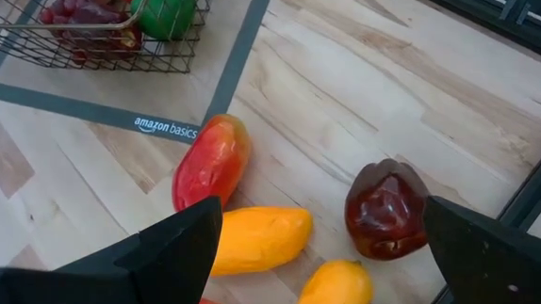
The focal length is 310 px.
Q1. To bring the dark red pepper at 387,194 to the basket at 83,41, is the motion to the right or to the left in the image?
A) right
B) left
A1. B)

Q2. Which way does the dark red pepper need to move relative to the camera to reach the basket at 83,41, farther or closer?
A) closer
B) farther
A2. B)

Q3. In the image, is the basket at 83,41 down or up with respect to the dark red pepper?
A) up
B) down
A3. A)

